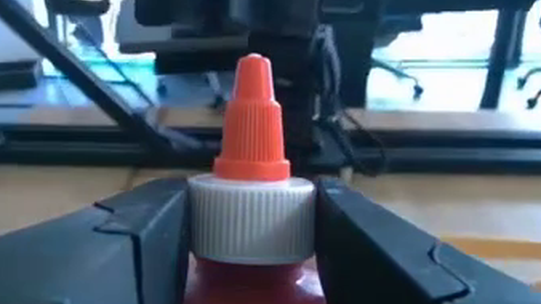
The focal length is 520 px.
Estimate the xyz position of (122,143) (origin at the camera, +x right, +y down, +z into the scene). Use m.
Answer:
(-0.167, -0.010, 0.571)

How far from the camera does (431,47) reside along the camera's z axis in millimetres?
3266

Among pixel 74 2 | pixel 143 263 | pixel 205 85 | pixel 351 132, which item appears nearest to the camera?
pixel 143 263

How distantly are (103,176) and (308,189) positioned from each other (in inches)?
18.65

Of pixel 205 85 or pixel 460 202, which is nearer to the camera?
pixel 460 202

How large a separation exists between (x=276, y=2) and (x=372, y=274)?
21.0cm

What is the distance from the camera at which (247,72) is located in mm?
106

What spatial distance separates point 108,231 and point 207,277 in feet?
0.127

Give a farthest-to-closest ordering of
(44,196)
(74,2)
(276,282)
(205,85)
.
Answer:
(205,85), (44,196), (74,2), (276,282)

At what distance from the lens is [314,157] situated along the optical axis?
548 mm

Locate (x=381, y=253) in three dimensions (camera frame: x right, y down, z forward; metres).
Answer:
(0.015, 0.014, 0.075)

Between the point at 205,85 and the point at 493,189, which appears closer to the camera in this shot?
the point at 493,189

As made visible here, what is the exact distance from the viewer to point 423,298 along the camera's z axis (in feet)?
0.214

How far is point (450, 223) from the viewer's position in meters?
0.492

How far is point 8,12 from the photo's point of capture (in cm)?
47.6

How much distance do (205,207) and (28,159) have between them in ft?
1.707

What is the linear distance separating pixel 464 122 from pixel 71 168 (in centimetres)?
46.8

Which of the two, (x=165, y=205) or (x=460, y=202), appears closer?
(x=165, y=205)

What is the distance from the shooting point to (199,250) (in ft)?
0.325

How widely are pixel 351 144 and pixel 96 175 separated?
0.915ft

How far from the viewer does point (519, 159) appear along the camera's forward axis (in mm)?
574

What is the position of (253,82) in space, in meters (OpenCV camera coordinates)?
(-0.004, -0.014, 0.105)

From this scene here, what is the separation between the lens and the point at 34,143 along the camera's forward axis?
56.1 cm
